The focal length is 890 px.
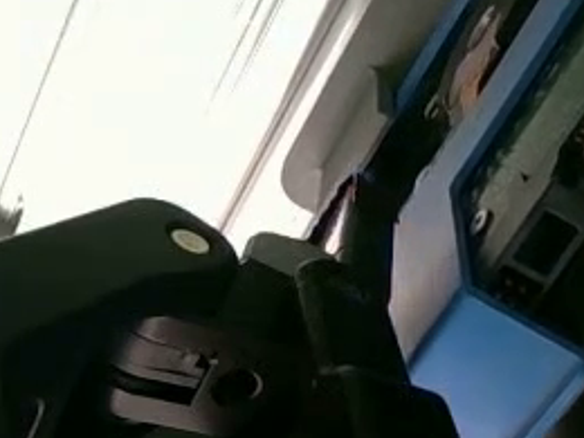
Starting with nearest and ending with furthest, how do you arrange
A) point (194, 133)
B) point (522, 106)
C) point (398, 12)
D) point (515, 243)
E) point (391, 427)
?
1. point (391, 427)
2. point (515, 243)
3. point (522, 106)
4. point (398, 12)
5. point (194, 133)

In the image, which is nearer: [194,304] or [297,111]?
[194,304]

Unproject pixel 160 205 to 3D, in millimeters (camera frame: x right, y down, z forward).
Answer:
(-16, -1, 118)

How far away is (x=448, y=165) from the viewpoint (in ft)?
0.494

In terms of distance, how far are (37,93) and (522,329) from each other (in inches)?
7.74

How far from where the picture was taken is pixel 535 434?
12.0 centimetres

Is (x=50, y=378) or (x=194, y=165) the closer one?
(x=50, y=378)

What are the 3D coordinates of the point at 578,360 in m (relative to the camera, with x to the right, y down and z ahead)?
(0.038, 0.019, 0.114)

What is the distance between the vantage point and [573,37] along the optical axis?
0.417 feet

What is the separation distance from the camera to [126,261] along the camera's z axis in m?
0.102

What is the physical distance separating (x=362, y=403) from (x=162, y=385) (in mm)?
27

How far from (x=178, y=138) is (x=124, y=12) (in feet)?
0.123

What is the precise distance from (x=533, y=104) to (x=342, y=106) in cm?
13.6

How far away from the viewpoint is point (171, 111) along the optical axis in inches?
10.74

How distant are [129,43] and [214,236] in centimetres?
16.1

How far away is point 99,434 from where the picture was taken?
104mm

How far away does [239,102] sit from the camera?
10.62 inches

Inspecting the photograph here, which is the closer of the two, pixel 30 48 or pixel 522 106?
pixel 522 106

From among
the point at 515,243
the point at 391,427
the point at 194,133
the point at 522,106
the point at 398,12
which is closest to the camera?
the point at 391,427

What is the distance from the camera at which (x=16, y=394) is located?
84 mm

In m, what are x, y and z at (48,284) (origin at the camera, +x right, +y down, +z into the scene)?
(-0.024, 0.007, 0.093)

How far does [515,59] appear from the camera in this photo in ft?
0.471

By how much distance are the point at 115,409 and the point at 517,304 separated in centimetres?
5.3
